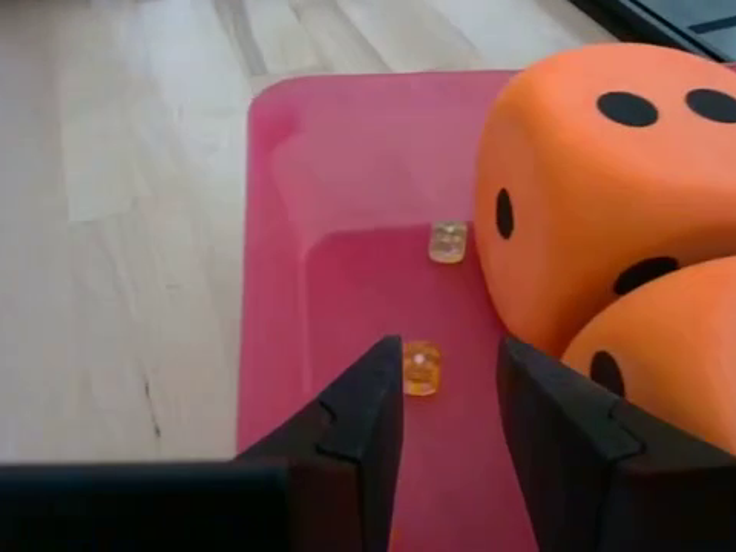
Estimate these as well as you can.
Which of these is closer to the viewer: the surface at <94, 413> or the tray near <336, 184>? The surface at <94, 413>
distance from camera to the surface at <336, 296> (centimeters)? Approximately 19.4 centimeters
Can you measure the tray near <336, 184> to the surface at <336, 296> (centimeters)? Approximately 5.9 centimeters
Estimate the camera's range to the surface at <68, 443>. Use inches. Approximately 6.4 inches
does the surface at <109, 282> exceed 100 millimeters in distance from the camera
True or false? True
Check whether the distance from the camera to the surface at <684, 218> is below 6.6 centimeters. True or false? False
